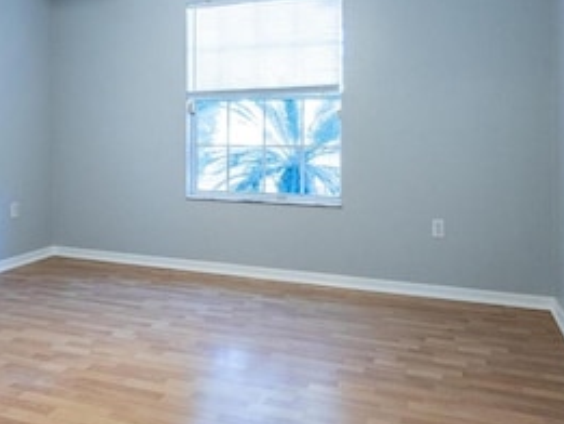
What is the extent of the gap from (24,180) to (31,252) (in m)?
0.59

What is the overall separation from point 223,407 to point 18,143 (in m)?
2.90

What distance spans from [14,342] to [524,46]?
3.32 meters

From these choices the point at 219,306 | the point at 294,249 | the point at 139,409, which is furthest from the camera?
the point at 294,249

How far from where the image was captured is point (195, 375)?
2358 millimetres

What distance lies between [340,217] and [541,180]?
121 centimetres

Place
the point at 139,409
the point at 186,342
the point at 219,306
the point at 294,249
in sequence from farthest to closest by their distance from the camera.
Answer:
the point at 294,249 → the point at 219,306 → the point at 186,342 → the point at 139,409

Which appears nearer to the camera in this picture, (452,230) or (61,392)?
(61,392)

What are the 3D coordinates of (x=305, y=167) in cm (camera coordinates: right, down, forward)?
(14, -34, 387)

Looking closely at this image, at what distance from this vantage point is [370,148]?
3684mm

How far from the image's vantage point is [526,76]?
11.2 feet

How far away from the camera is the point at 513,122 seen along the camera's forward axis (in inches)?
136

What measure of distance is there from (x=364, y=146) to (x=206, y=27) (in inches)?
58.5

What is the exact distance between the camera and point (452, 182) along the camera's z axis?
142 inches

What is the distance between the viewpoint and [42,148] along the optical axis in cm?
421

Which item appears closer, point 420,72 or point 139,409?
point 139,409

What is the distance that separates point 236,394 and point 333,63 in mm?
2341

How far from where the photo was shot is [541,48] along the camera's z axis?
133 inches

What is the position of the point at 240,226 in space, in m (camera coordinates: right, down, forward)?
(-0.33, 0.08, 3.99)

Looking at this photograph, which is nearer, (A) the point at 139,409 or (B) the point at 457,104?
(A) the point at 139,409

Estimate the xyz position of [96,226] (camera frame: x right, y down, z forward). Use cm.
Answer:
(-156, 10, 430)

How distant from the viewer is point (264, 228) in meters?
3.94

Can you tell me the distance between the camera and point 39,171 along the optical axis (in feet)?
13.8
